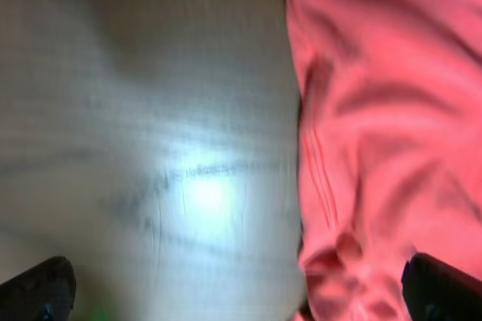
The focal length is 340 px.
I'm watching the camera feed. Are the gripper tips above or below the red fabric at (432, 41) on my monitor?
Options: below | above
below

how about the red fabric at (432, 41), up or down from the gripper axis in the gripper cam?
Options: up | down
up

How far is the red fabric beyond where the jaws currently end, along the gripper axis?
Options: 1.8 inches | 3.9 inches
3.9 inches

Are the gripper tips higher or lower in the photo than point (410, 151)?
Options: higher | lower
lower

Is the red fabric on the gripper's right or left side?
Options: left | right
right

